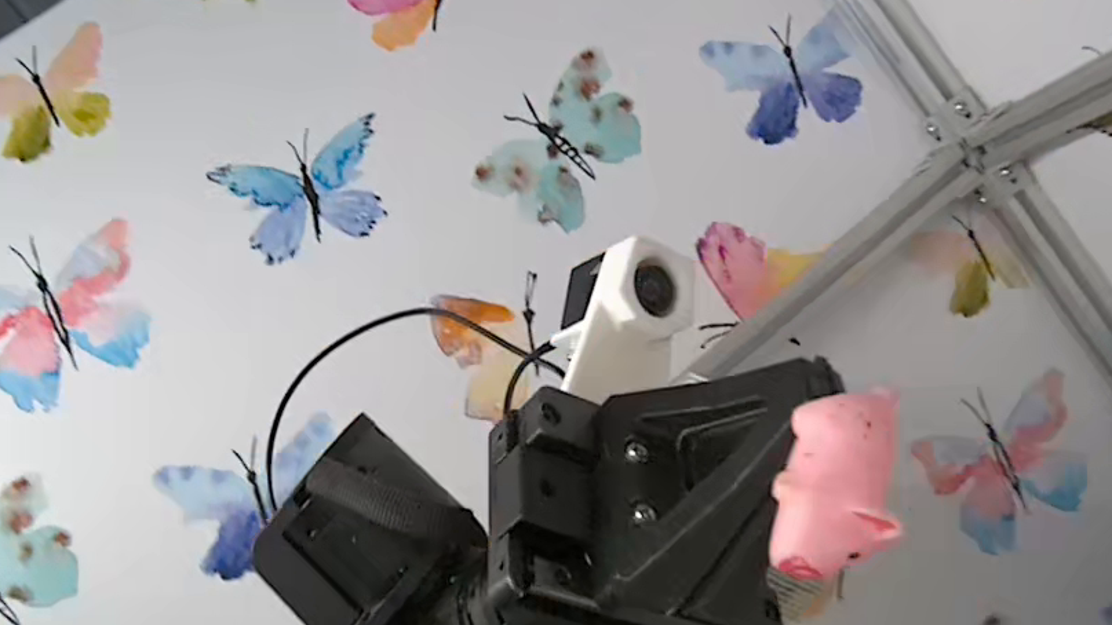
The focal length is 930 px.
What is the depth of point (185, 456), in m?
0.72
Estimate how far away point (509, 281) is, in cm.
76.3
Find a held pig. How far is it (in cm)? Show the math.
Pixel: (838, 478)
Edge pixels: (772, 493), (887, 491)
Apparent span = sqrt((887 - 772)**2 + (493 - 491)**2) = 115 px
Real span ~ 2.7 cm
Depth = focal length * real span / apparent span = 930 * 2.7 / 115 = 21.8 cm
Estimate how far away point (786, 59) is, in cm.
78.1
